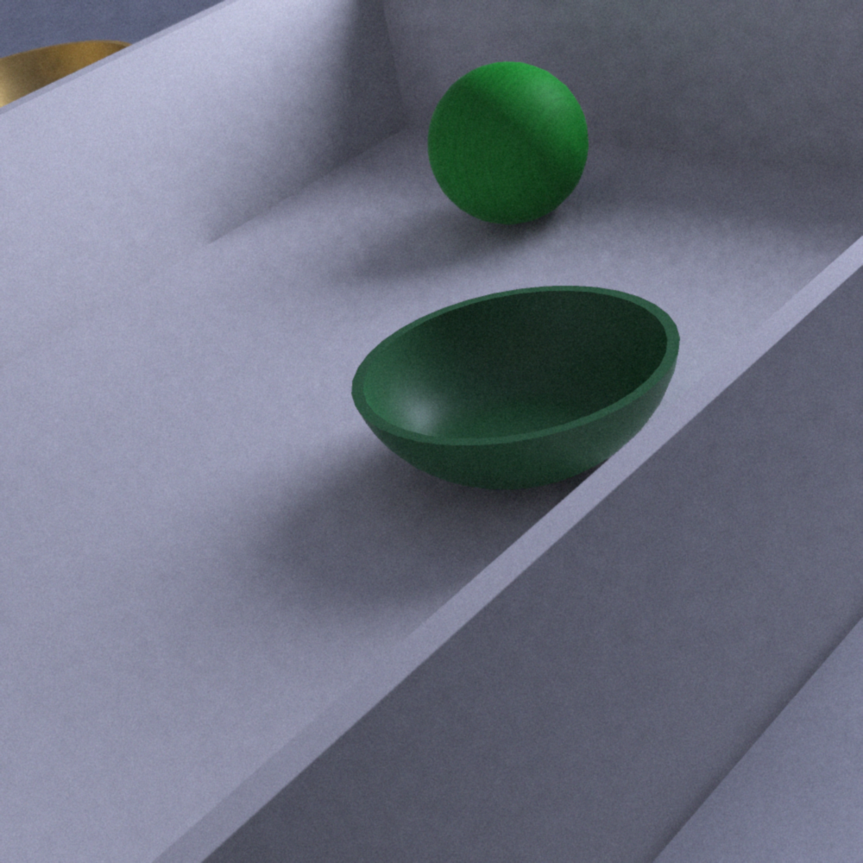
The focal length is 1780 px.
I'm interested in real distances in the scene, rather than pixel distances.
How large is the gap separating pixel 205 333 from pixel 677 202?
0.15 m

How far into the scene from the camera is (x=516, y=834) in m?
0.28

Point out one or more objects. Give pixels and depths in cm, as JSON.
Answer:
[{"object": "bowl", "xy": [519, 384], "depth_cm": 46.4}]

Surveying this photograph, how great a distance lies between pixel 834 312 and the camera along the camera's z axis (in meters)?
0.33

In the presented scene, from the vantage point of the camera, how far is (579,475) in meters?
0.43

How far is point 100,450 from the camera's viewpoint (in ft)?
1.60

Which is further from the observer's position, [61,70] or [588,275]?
[61,70]

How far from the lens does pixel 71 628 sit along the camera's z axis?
0.41m

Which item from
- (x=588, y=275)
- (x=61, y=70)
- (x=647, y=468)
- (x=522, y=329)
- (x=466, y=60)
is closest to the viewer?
(x=647, y=468)

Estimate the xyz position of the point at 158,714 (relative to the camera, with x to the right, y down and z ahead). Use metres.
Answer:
(-0.058, 0.060, 0.378)

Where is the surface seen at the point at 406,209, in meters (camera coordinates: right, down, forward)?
(-0.008, -0.075, 0.602)

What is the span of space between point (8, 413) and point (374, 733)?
30.1 cm

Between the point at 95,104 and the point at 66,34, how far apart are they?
4116mm

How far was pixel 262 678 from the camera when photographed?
0.38 m

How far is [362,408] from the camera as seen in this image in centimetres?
42.6

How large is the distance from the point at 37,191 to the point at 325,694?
0.787 ft

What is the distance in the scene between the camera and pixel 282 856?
0.779ft

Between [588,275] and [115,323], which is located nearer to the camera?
[588,275]
